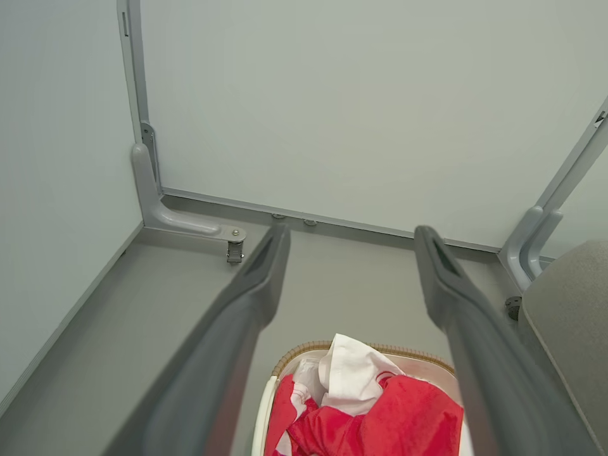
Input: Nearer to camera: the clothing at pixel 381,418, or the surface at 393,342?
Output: The clothing at pixel 381,418.
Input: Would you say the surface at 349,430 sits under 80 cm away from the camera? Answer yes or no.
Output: Yes.
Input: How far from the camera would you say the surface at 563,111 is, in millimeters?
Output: ~617 mm.
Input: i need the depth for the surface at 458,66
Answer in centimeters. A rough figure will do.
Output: ~60 cm.
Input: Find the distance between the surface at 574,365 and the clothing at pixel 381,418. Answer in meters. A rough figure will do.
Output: ~0.39 m.
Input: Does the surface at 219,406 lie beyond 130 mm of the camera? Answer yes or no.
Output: No.
